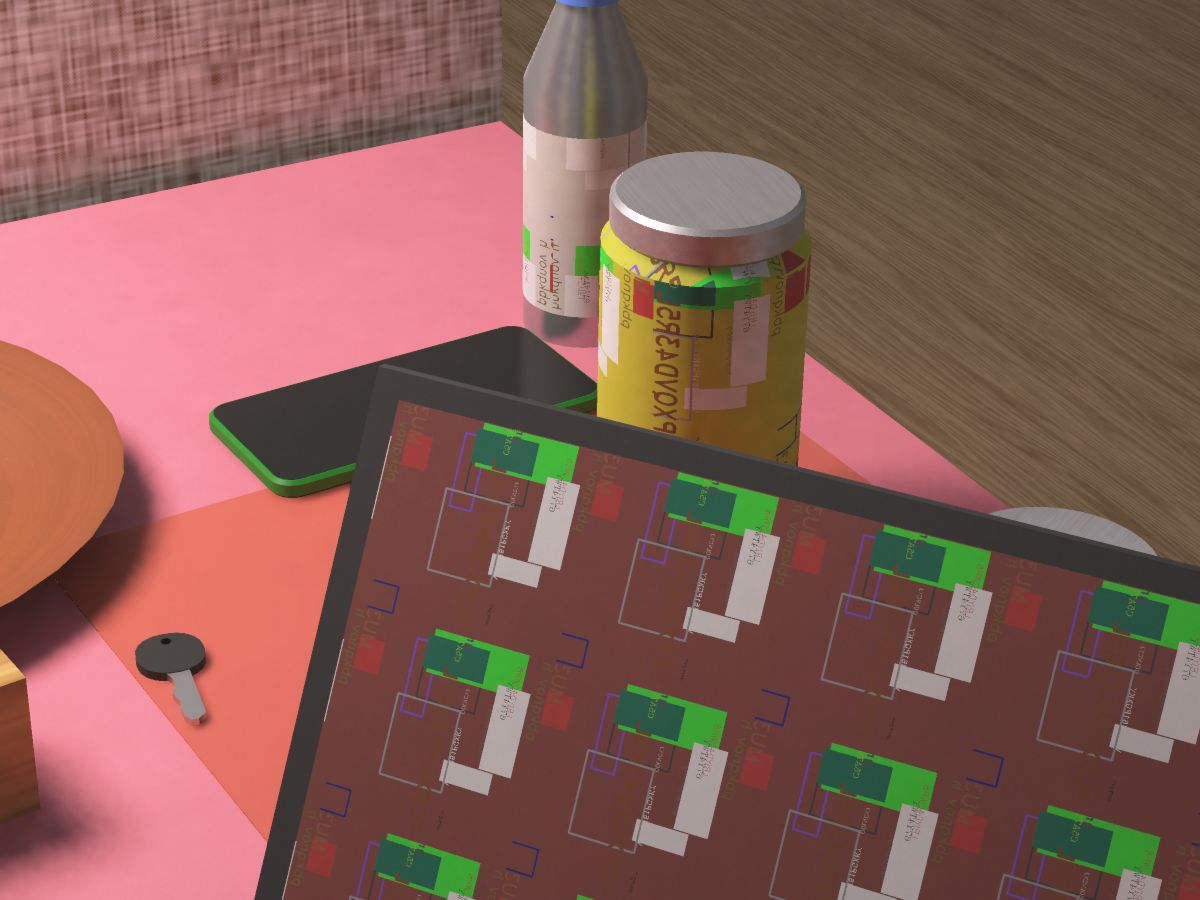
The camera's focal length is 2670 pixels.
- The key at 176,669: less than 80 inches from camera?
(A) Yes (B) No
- (A)
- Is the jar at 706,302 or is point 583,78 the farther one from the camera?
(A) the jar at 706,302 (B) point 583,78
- (B)
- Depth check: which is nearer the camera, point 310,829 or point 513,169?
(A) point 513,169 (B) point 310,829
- (B)
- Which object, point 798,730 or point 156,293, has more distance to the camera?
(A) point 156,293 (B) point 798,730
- (A)
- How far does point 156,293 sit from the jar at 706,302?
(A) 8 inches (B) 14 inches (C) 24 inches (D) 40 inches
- (B)
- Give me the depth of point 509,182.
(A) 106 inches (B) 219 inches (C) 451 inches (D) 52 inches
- (D)
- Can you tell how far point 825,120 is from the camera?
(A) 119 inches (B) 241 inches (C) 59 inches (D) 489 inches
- (A)
